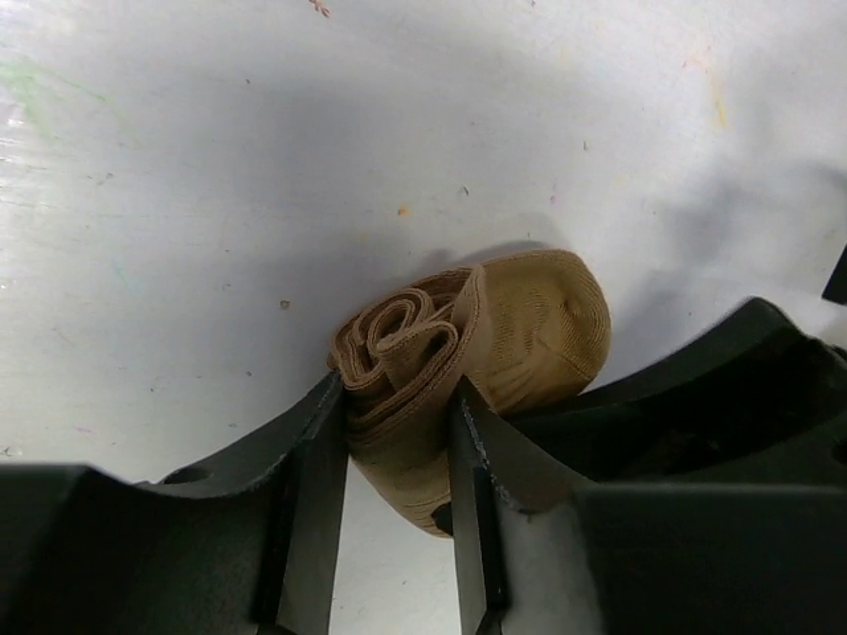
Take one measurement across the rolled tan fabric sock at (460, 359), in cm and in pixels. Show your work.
Actual span ≈ 9.6 cm
Opposite edges: (360, 468), (562, 250)
Span in the image = √((562 − 360)² + (468 − 250)²) = 297 px
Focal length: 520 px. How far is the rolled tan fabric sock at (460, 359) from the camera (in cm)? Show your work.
Distance from the camera = focal length × actual span ÷ span in the image = 520 × 9.6 ÷ 297 = 16.8 cm
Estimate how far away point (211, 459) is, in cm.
8.4
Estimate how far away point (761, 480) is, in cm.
13.1
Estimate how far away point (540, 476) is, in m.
0.076
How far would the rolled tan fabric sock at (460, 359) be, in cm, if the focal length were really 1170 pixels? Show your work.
Distance from the camera = focal length × actual span ÷ span in the image = 1170 × 9.6 ÷ 297 = 37.8 cm
